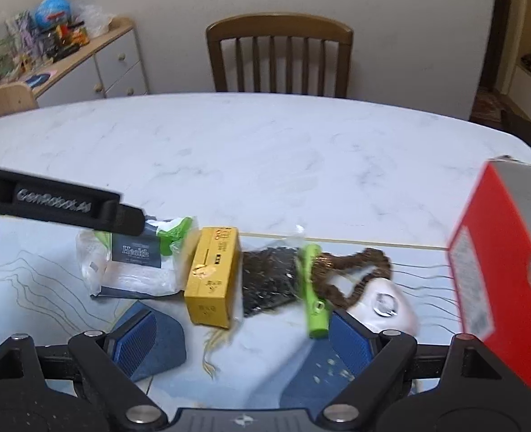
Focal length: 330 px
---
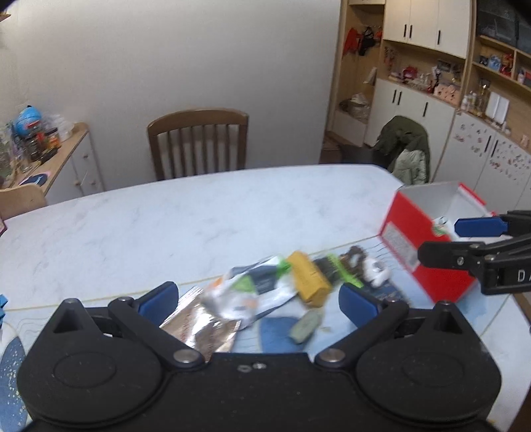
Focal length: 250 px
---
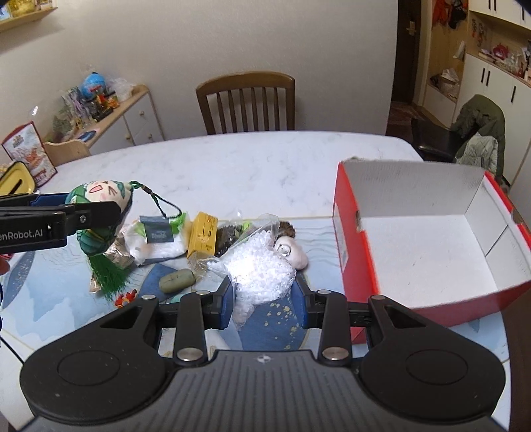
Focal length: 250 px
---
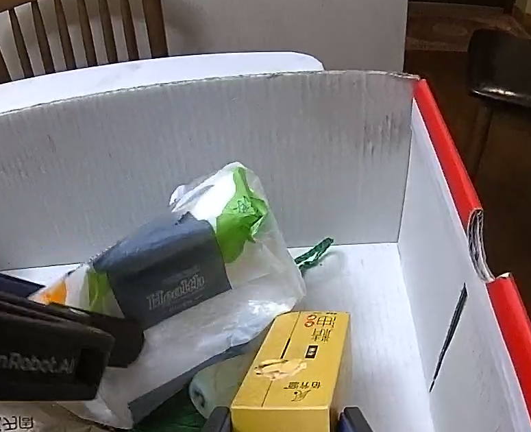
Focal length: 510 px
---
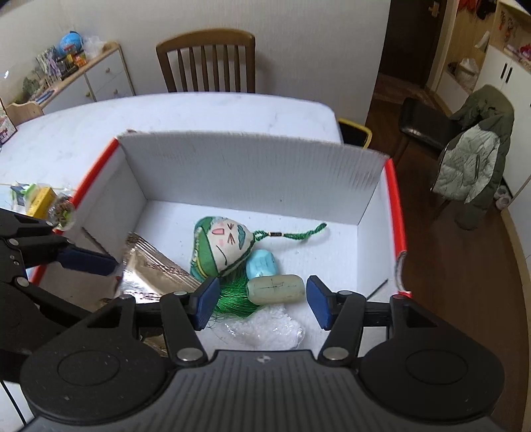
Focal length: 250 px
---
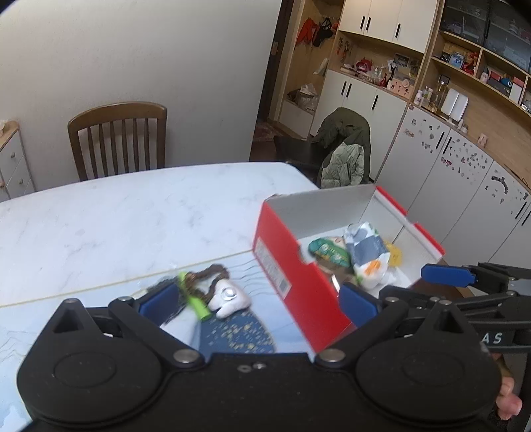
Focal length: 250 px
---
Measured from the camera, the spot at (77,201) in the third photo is 16.3 centimetres away.
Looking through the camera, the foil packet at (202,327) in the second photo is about 25.9 centimetres away.
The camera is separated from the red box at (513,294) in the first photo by 17.1 centimetres.
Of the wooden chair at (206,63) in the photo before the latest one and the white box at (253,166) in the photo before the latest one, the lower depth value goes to the white box.
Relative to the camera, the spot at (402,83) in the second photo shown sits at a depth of 188.6 centimetres.
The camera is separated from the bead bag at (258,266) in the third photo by 14.6 centimetres.
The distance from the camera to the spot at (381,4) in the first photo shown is 91.5 centimetres.
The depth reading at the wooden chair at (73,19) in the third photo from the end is 105.6 centimetres.
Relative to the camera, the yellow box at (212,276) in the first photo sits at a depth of 24.2 centimetres.
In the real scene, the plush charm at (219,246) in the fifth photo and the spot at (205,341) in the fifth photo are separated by 9.3 centimetres, point to point.
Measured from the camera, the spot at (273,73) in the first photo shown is 104.5 centimetres away.
